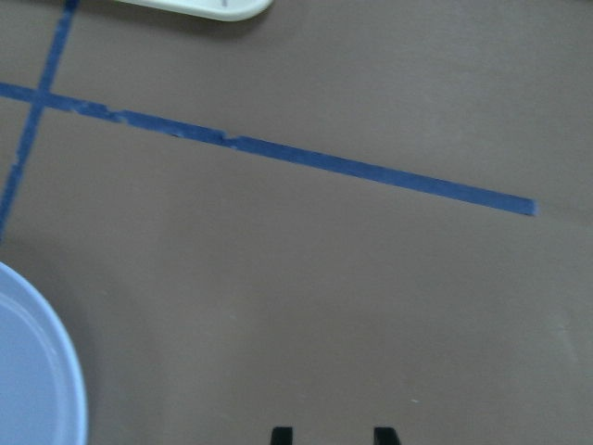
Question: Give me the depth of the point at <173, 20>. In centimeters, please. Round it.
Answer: 29 cm

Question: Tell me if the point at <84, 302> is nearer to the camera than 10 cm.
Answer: no

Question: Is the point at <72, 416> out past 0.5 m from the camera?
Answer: no

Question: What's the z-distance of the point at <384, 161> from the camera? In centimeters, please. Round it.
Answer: 26 cm

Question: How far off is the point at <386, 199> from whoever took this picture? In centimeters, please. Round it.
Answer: 26 cm

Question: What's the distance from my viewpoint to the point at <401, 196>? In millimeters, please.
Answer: 260 mm

